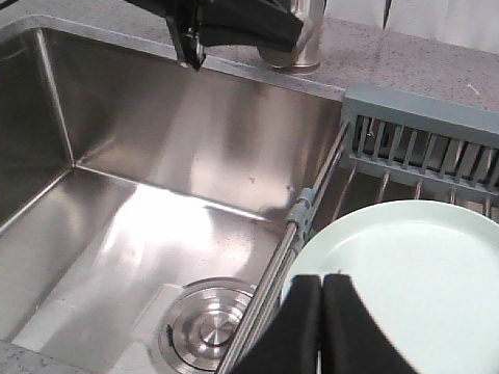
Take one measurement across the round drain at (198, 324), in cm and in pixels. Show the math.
Real span ~ 11.2 cm
Opposite edges: (176, 371), (221, 278)
Apparent span = sqrt((221 - 176)**2 + (371 - 278)**2) = 103 px
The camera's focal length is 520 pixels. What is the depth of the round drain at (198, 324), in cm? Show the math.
Distance from the camera = focal length * real span / apparent span = 520 * 11.2 / 103 = 56.5 cm
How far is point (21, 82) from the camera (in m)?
0.570
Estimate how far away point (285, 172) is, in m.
0.599
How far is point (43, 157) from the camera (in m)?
0.632
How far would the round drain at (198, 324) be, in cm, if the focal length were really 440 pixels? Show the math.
Distance from the camera = focal length * real span / apparent span = 440 * 11.2 / 103 = 47.8 cm
